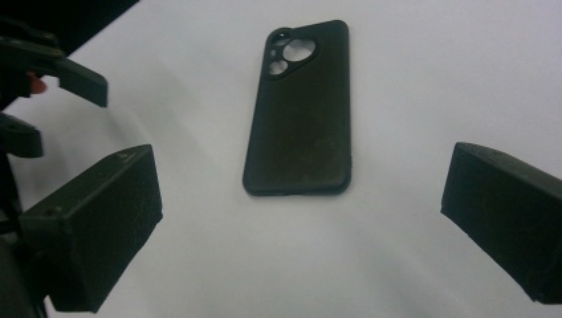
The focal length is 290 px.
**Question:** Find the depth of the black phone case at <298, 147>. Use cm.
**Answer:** 20.7 centimetres

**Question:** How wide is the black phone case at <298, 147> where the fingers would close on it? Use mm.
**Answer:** 76 millimetres

